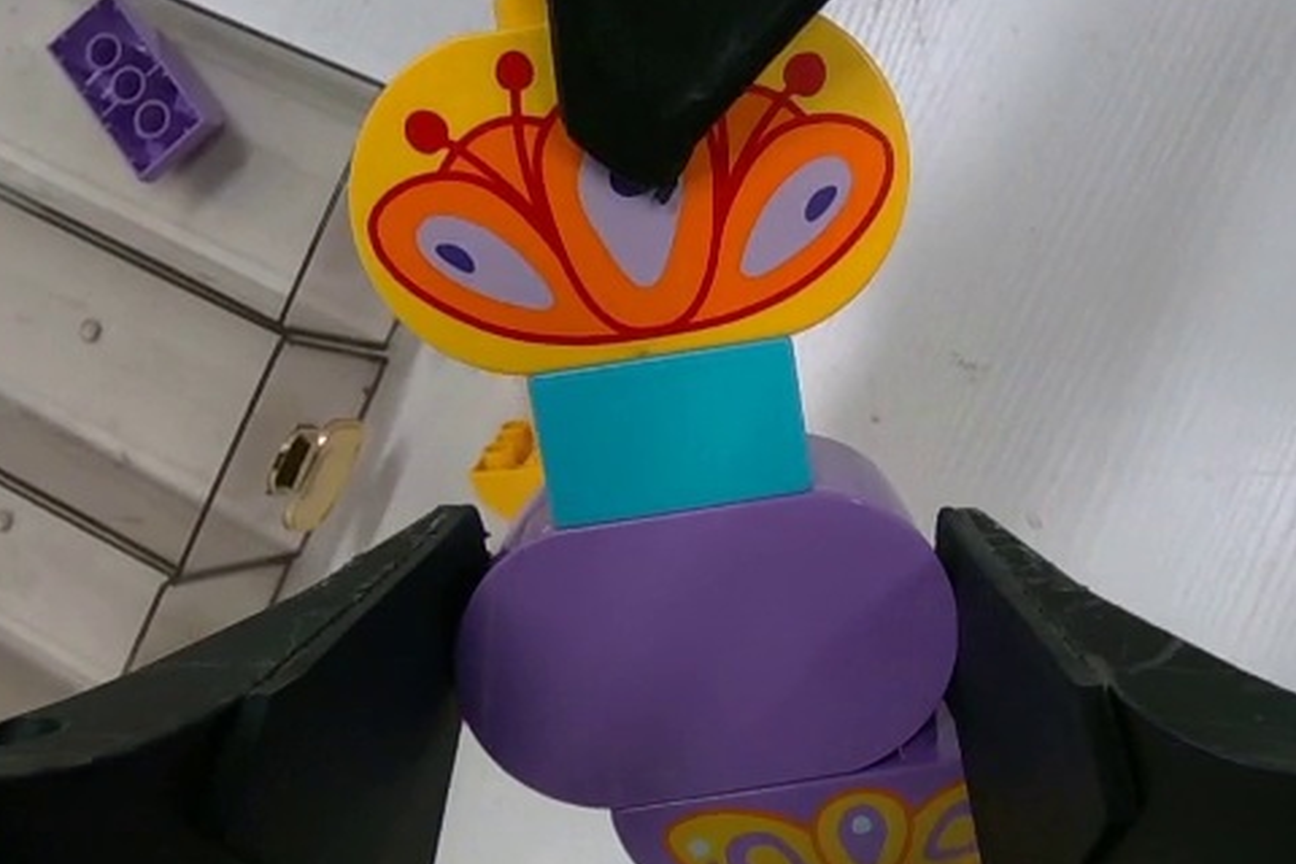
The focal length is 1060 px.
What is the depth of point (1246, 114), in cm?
33.3
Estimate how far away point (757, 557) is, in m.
0.127
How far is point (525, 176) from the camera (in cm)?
11.6
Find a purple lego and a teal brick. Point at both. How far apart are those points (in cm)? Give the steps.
Purple lego: pixel (149, 101), depth ≈ 35.8 cm
Teal brick: pixel (676, 433), depth ≈ 12.4 cm
Offset in the image plane ≈ 22.5 cm
Depth offset = 35.8 - 12.4 = 23.4 cm
Distance = √(offset in the image plane² + depth offset²) = √(22.5² + 23.4²) = 32.5 cm
